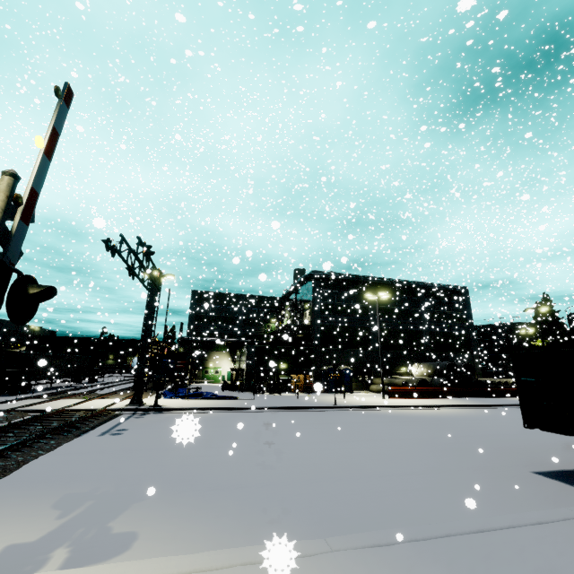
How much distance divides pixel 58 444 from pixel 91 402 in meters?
10.9

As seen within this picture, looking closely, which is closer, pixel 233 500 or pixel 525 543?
pixel 525 543

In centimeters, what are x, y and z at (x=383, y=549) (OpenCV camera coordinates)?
(141, 384, 420)

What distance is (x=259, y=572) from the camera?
3664mm

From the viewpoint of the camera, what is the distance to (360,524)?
5.39m

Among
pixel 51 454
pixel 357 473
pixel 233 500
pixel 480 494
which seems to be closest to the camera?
pixel 233 500

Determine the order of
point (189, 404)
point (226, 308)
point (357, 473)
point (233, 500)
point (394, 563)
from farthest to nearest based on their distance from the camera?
point (226, 308)
point (189, 404)
point (357, 473)
point (233, 500)
point (394, 563)

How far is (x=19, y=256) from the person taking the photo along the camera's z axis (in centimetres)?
467

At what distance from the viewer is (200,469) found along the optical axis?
807cm

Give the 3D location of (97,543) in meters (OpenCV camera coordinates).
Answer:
(-3.05, 4.14, 4.62)

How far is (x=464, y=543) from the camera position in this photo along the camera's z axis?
438 cm

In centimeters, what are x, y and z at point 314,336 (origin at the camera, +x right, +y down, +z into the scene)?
(337, 614, 3538)

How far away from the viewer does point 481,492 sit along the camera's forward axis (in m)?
6.93

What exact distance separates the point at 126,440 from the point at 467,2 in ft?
46.4

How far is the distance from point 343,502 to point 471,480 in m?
4.04

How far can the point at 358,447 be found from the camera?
35.4 ft

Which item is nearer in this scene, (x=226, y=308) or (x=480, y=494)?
(x=480, y=494)

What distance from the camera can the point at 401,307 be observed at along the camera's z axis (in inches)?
1576

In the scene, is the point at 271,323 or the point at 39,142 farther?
the point at 271,323

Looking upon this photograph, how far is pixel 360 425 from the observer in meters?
14.9

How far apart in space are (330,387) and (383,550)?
29.5 metres

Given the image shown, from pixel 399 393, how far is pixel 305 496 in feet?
75.3

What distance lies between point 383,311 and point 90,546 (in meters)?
38.1
